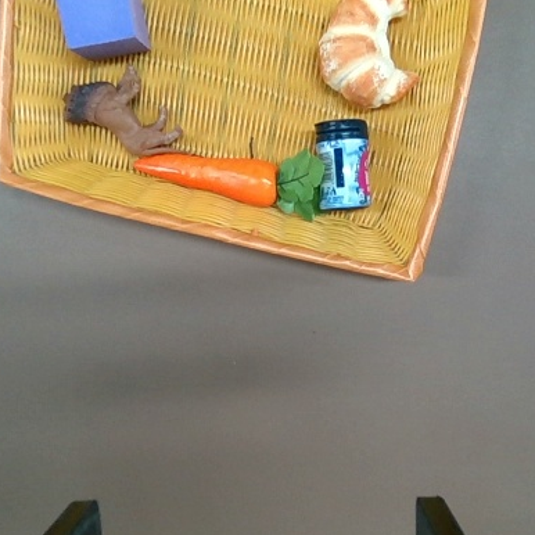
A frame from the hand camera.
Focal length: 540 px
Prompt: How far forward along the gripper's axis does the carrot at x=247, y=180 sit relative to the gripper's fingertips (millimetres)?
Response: 349 millimetres

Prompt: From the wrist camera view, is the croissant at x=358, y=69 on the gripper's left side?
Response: no

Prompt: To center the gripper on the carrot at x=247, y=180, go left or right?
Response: left

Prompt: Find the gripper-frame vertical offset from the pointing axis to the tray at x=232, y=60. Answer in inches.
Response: up 10.0 inches

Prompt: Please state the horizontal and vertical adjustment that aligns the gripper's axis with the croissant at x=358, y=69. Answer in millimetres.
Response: right 67 millimetres / up 230 millimetres

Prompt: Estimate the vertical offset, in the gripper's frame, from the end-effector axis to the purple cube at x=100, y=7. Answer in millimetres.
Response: up 276 millimetres

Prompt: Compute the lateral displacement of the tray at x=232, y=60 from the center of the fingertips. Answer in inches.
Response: left 1.8 inches

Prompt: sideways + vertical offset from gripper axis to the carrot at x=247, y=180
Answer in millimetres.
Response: left 31 millimetres / up 141 millimetres

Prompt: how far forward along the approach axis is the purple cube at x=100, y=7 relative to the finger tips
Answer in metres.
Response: 0.310 metres

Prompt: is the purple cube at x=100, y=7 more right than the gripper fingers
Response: no

